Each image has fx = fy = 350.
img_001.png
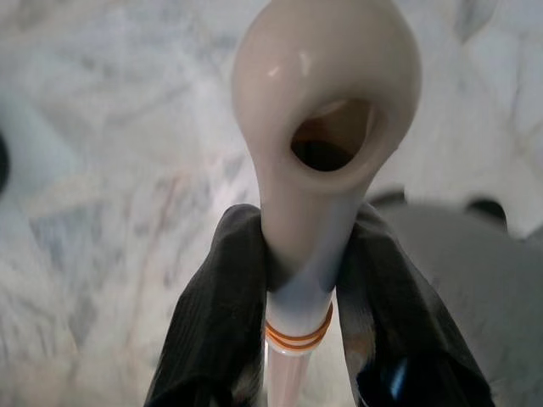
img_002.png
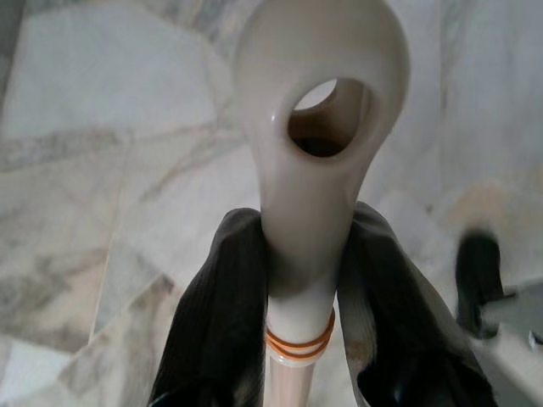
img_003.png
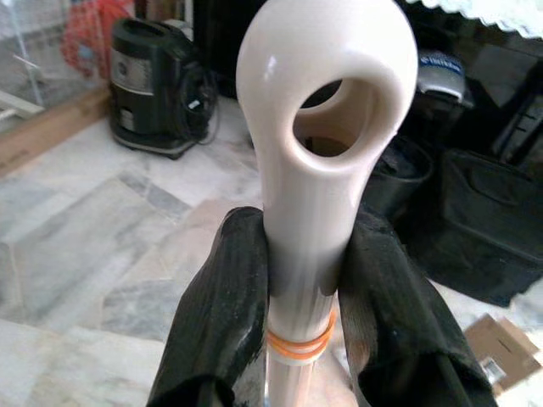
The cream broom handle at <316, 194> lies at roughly 66 millimetres from the camera.
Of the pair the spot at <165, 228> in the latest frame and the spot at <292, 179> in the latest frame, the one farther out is the spot at <165, 228> in the latest frame.
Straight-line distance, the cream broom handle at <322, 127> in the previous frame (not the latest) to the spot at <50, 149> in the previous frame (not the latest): 835 millimetres.
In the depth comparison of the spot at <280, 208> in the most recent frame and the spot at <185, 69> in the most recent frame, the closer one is the spot at <280, 208> in the most recent frame.
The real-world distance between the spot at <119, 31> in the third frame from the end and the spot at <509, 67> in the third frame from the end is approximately 709 millimetres.
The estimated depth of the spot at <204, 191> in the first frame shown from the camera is 656 millimetres.
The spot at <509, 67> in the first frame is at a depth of 607 millimetres.
